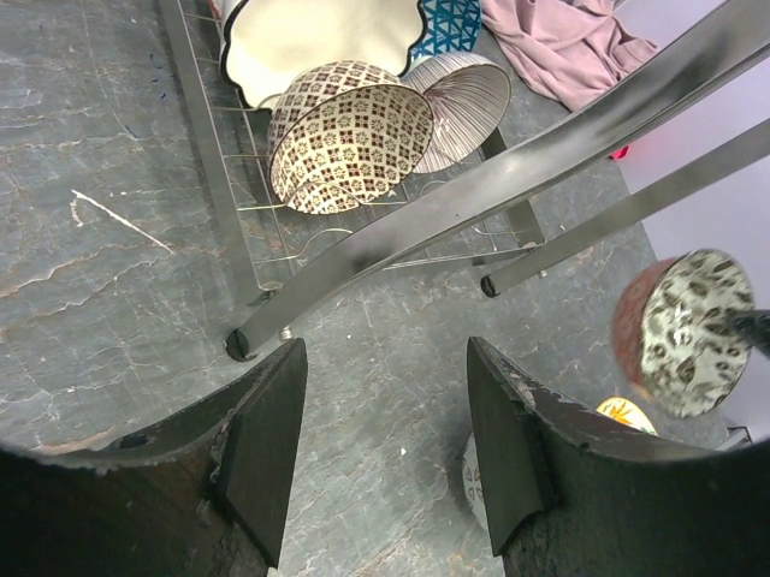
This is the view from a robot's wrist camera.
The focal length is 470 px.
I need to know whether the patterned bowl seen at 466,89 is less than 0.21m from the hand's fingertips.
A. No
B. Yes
A

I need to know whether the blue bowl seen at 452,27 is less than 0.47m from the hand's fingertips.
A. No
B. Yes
B

